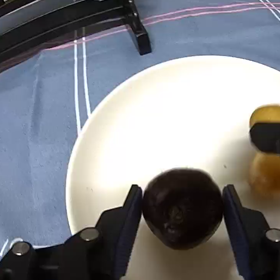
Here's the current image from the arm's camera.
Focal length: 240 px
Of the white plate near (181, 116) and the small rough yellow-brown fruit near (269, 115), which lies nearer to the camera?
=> The small rough yellow-brown fruit
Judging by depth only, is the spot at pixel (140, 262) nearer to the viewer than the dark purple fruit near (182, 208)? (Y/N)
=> N
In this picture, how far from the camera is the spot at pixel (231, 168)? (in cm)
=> 19.4 cm
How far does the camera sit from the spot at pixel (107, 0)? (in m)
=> 0.287 m
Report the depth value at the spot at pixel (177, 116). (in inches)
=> 8.8 in
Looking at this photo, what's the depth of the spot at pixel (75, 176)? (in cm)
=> 18.3 cm
